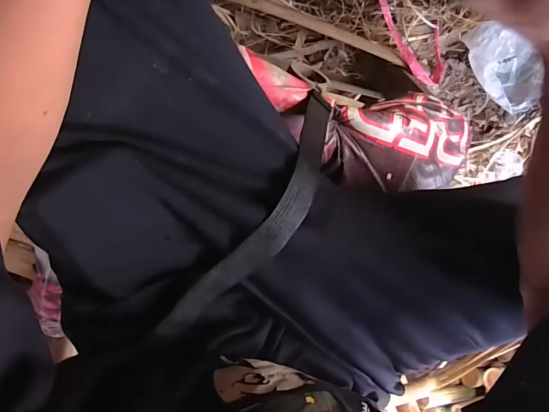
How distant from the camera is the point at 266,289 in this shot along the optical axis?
300 mm

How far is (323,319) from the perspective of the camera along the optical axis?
33.6cm

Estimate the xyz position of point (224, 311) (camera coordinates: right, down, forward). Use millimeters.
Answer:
(-38, 79, 310)

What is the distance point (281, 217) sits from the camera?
0.904ft

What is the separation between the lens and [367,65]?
23.77 inches

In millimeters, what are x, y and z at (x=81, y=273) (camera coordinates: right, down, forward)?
(-137, 51, 278)

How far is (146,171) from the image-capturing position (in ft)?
0.79

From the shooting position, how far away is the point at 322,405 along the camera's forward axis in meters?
0.21

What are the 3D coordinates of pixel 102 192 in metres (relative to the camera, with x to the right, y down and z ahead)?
(-0.104, -0.005, 0.241)

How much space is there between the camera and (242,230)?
272mm

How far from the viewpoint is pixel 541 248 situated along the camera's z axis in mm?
268

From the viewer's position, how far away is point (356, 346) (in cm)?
36.5
